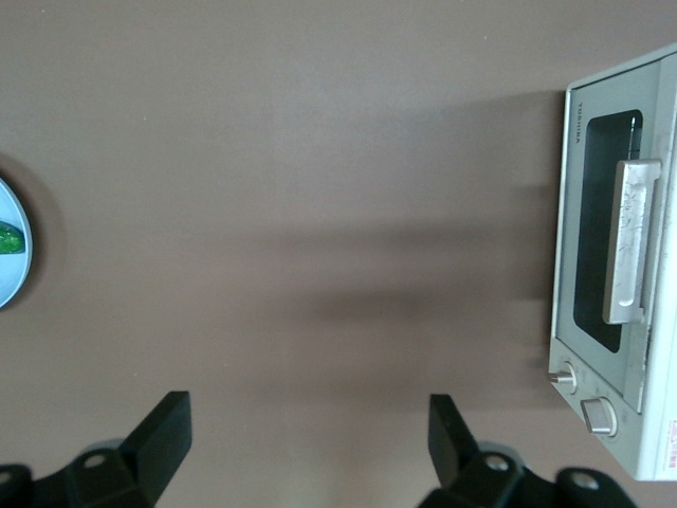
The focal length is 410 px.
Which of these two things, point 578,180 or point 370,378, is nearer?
point 578,180

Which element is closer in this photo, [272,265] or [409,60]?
[409,60]

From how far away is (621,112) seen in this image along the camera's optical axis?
0.36 meters

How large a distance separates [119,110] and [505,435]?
678 millimetres

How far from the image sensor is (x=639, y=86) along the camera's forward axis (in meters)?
0.34

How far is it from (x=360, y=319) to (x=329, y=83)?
302mm

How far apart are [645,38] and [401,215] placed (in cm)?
34.1

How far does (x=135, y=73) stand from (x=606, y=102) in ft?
1.71

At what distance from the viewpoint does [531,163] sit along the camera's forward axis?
0.50m

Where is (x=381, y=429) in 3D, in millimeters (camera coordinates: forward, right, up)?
(585, 55, -251)

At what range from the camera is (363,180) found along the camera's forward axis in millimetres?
510

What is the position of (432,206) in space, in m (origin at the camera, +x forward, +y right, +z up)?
(0.514, 0.112, 0.060)

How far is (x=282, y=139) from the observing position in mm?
503

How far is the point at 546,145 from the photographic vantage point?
19.37 inches

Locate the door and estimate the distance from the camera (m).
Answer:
[599, 234], 0.404 m

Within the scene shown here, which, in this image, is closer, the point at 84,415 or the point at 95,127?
the point at 95,127

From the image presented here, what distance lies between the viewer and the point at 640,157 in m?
0.34

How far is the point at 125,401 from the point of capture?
23.20 inches
